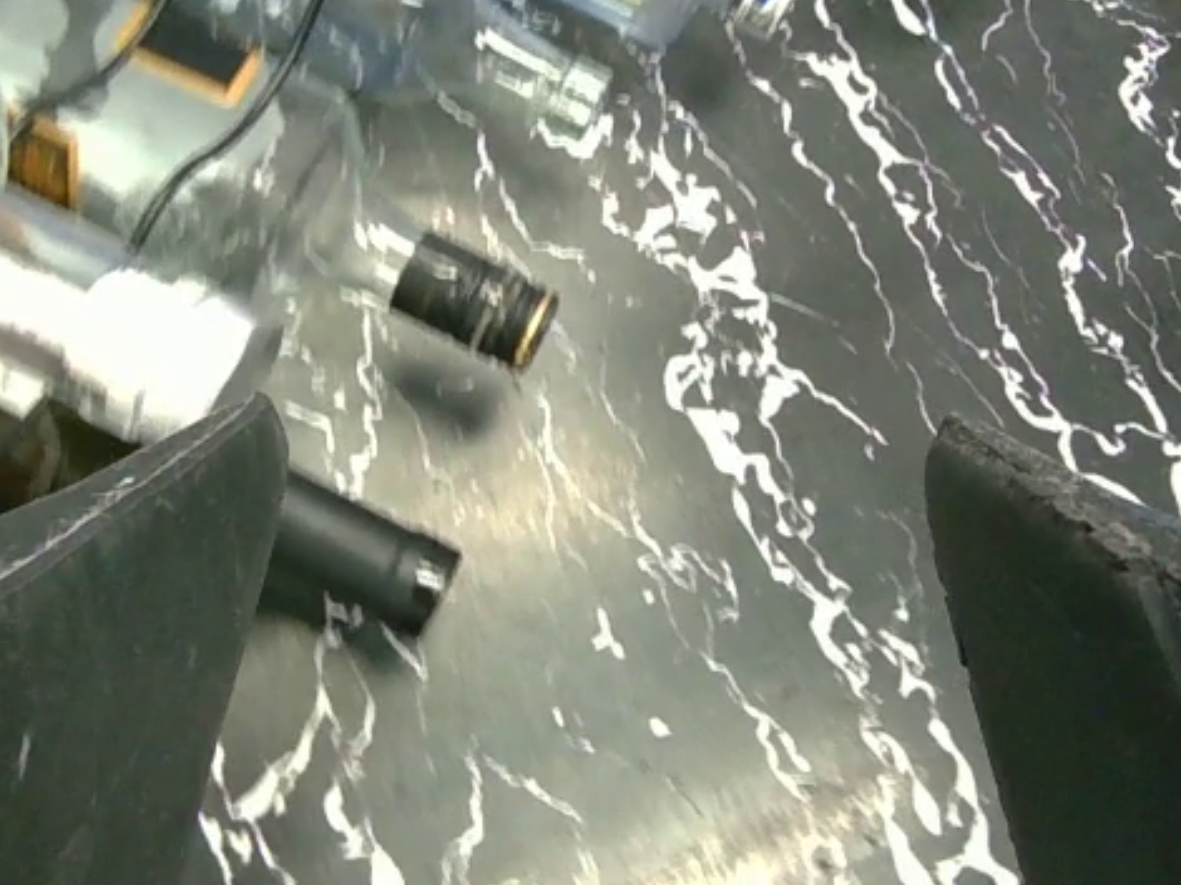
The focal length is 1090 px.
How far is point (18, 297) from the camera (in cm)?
20.3
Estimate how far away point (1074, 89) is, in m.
0.526
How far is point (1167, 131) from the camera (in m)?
0.531
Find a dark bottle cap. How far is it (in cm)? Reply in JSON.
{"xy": [466, 295], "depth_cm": 33.7}
